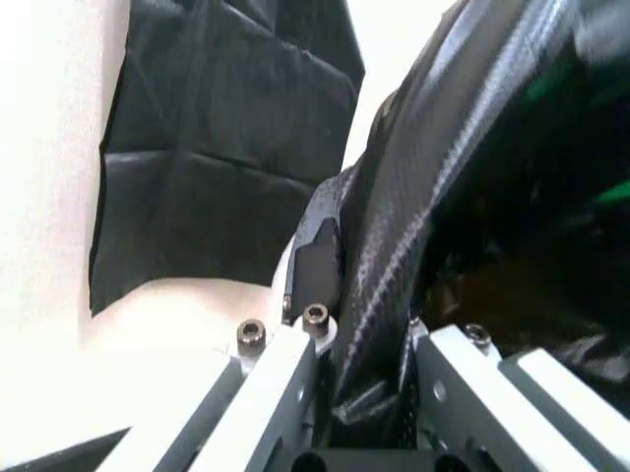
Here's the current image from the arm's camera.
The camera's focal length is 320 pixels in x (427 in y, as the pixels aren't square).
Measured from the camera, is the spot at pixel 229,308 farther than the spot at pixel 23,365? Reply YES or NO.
YES

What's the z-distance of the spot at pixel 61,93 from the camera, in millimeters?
260mm

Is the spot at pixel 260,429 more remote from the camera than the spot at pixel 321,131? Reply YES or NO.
NO

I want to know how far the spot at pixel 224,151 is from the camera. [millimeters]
359mm

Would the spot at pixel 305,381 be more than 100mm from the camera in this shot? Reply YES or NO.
NO

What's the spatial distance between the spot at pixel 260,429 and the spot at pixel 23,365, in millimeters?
358mm

